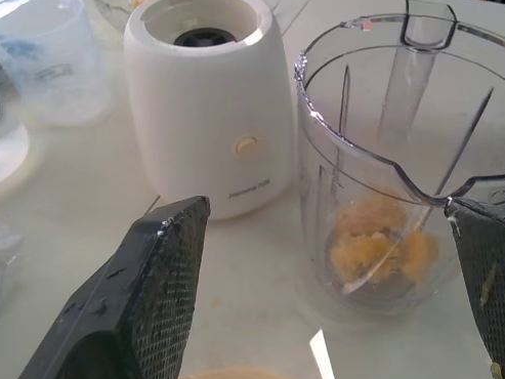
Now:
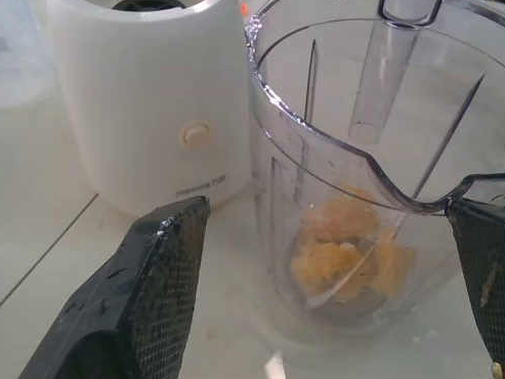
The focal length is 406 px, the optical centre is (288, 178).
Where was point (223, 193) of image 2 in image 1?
[268, 194]
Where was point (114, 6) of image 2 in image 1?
[175, 40]
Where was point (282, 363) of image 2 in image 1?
[323, 339]
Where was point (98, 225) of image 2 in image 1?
hidden
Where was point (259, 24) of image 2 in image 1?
[305, 59]
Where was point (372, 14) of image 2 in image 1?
[395, 42]
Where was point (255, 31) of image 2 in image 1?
[302, 66]
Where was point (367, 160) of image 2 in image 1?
[393, 166]
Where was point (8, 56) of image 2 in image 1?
[78, 81]
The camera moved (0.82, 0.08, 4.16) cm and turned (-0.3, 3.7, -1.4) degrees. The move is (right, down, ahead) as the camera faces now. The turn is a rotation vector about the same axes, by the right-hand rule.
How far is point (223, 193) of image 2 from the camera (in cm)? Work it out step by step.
Same point in image 1: (268, 194)
Lens distortion: small
Corrected for the turn = (268, 194) rotated by (0.3, -3.7, 1.4) degrees = (241, 191)
Shift in x = 241 - 223 = 18 px
Pixels from centre = 241 - 288 = -47 px
Depth = (focal length · move right - pixels from centre · move ahead) / shift = (406 · 0.82 - (-47) · 4.16) / 18 = (332.92 - (-195.52)) / 18 = 528.44 / 18 = 29.4 cm
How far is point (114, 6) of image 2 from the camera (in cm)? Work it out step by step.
Same point in image 1: (175, 40)
Lens distortion: small
Corrected for the turn = (175, 40) rotated by (0.3, -3.7, 1.4) degrees = (150, 32)
Shift in x = 150 - 114 = 36 px
Pixels from centre = 150 - 288 = -138 px
Depth = (focal length · move right - pixels from centre · move ahead) / shift = (406 · 0.82 - (-138) · 4.16) / 36 = (332.92 - (-574.08)) / 36 = 907 / 36 = 25.2 cm
